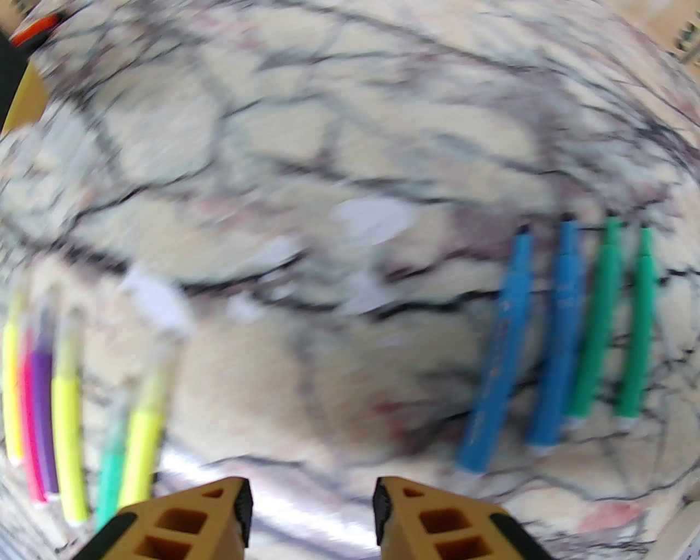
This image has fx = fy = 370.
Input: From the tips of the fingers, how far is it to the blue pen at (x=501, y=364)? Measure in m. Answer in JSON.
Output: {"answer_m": 0.094}
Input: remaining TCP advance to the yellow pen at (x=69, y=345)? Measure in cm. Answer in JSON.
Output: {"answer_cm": 7.7}
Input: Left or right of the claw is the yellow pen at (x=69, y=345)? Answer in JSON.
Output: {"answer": "left"}
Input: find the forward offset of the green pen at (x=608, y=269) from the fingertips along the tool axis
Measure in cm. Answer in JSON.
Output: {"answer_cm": 7.3}
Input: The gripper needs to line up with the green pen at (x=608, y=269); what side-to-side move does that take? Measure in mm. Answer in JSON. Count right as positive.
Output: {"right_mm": 152}
